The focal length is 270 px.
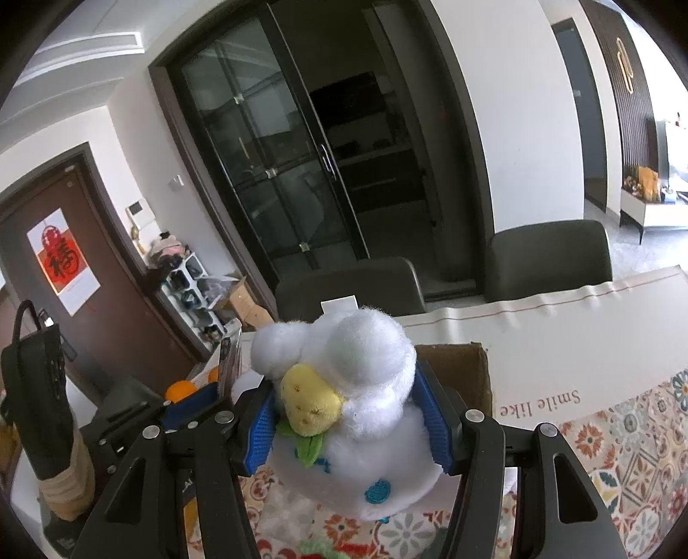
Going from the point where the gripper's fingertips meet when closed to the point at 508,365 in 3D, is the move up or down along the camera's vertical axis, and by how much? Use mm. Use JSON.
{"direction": "down", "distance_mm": 82}

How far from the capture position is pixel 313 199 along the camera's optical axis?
140.7 cm

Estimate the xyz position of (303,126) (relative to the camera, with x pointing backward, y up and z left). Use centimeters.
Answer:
(-114.1, 86.5, 22.7)

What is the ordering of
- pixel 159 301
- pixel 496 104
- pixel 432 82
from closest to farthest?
1. pixel 496 104
2. pixel 432 82
3. pixel 159 301

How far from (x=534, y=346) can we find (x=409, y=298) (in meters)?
0.284

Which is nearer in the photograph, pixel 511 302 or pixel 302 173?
pixel 511 302

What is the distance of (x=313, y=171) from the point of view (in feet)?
4.253

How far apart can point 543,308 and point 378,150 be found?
2882 millimetres

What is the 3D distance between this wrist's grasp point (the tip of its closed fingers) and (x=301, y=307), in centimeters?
54.5

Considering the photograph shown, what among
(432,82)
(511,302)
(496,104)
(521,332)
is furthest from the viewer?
(432,82)

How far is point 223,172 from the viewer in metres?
1.358

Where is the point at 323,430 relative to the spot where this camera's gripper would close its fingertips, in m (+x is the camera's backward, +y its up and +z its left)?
(0.044, -0.011, 0.010)

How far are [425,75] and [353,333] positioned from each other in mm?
1472

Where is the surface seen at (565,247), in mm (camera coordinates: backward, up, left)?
(-459, 113, -511)

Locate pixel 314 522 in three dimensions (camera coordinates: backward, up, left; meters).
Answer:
(-0.279, -0.330, 0.048)

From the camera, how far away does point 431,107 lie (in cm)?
105.8

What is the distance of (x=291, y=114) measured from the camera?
1.104m

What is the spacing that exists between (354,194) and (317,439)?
3.246 m

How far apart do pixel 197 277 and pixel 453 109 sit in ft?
6.138

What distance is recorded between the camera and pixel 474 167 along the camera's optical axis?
3.389ft

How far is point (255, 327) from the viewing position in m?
1.760

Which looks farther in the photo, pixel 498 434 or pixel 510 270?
pixel 510 270

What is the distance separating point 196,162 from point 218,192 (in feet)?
0.832

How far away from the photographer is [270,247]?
1.670 m

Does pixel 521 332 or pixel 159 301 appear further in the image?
pixel 159 301

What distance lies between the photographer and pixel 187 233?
1570mm

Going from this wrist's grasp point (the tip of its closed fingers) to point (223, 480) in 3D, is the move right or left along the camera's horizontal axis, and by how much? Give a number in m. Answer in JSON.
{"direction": "left", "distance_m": 0.032}
